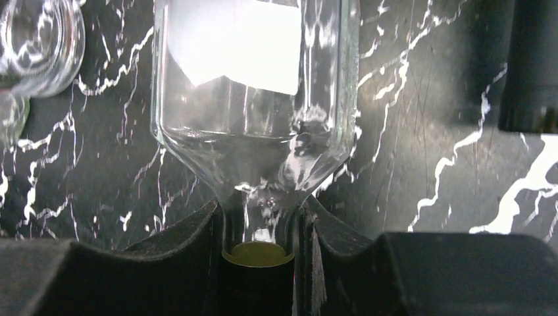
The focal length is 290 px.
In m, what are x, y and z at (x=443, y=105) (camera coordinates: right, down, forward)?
(0.086, -0.029, 0.148)

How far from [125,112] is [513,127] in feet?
0.737

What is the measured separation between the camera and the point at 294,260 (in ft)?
0.372

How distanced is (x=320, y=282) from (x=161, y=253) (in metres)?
0.037

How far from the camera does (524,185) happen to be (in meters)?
0.142

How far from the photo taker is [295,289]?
11.4 cm

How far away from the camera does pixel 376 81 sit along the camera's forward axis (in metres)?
0.156

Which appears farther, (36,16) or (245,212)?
(36,16)

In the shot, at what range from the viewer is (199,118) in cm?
10.2

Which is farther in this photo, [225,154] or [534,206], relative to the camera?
[534,206]

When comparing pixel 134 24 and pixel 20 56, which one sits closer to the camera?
pixel 134 24

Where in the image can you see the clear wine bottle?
(256, 99)

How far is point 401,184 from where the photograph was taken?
159mm

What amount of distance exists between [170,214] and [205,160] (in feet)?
0.394

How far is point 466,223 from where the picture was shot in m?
0.152

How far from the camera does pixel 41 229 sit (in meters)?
0.246

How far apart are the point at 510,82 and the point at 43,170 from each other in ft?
1.037

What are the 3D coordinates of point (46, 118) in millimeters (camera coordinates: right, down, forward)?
(-189, -35, 228)
